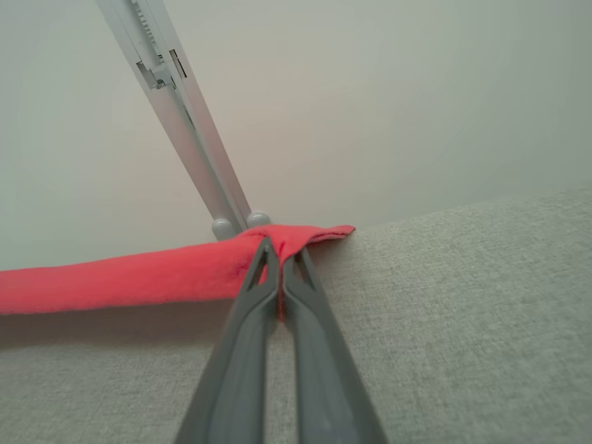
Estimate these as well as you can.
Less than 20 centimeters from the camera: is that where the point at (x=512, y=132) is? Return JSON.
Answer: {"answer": false}
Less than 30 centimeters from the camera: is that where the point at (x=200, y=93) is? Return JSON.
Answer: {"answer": false}
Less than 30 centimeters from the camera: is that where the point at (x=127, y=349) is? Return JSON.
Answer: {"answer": true}
